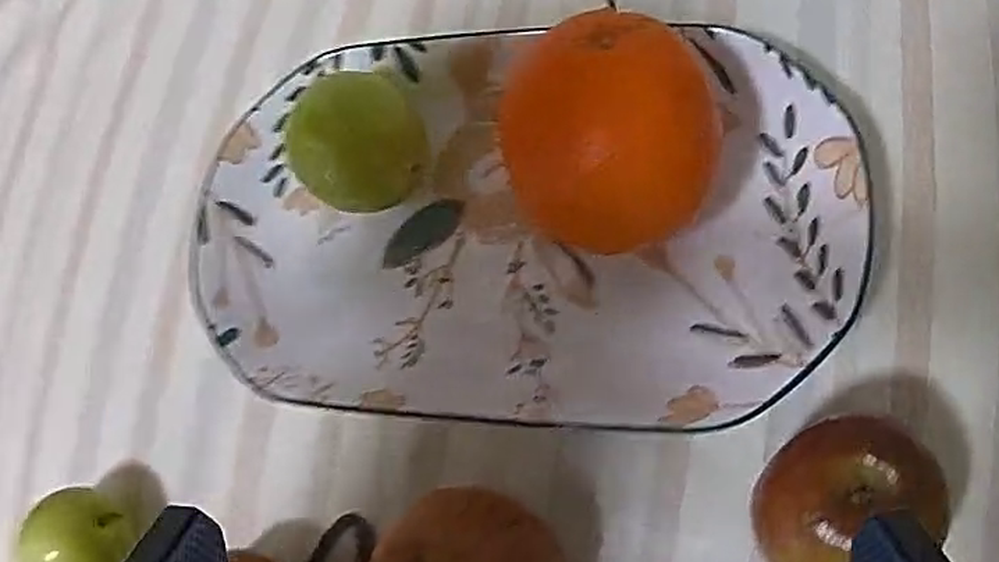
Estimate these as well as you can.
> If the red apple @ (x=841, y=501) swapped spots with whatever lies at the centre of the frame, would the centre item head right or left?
right
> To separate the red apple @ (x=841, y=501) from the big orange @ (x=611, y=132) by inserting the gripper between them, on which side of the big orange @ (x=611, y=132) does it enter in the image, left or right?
right
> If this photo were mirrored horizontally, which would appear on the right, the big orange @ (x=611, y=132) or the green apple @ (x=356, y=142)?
the green apple
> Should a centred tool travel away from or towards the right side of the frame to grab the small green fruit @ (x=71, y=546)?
away from
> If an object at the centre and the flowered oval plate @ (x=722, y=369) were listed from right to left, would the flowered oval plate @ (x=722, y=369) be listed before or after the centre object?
before
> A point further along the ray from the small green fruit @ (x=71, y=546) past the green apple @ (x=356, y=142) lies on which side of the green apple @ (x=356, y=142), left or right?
right
